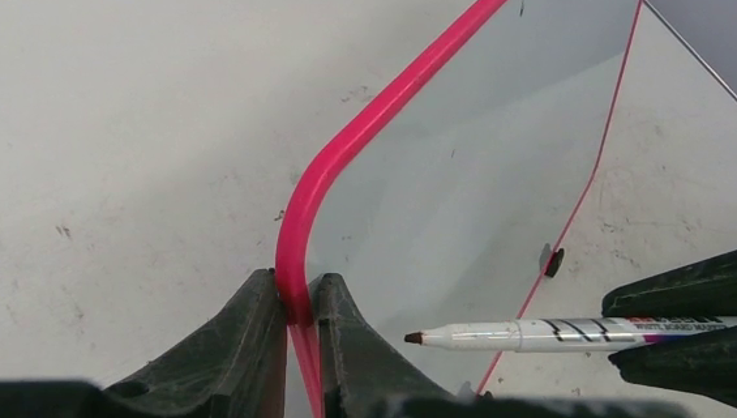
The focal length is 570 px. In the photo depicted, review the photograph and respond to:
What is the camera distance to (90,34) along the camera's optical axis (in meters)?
0.448

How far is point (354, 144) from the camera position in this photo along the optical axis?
13.4 centimetres

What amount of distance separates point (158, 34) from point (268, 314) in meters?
0.433

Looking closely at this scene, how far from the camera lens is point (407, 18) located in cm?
61.1

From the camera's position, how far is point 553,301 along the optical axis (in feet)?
1.640

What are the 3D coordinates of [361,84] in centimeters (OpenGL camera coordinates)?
(-0.7, 11.8, -53.8)

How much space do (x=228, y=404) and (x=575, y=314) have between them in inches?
18.92

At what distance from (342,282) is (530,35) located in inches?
5.64

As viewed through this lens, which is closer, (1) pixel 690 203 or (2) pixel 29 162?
(2) pixel 29 162

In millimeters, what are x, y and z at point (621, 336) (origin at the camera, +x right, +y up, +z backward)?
(74, -37, -171)

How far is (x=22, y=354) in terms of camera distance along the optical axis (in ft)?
1.055

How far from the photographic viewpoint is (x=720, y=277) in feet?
0.549

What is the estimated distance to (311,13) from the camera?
55.8 centimetres

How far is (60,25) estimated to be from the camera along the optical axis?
442 millimetres

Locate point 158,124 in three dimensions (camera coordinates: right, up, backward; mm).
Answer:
(-166, 66, -433)

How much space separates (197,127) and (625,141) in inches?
18.33

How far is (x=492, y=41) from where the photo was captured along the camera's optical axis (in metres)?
0.193

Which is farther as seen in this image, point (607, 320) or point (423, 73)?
point (607, 320)

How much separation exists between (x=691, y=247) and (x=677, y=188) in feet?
0.236

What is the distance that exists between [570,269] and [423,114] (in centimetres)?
40.5

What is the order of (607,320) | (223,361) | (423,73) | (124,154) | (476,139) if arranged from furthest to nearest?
1. (124,154)
2. (476,139)
3. (607,320)
4. (423,73)
5. (223,361)

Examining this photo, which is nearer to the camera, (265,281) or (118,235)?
(265,281)

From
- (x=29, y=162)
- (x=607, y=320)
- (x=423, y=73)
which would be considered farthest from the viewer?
(x=29, y=162)
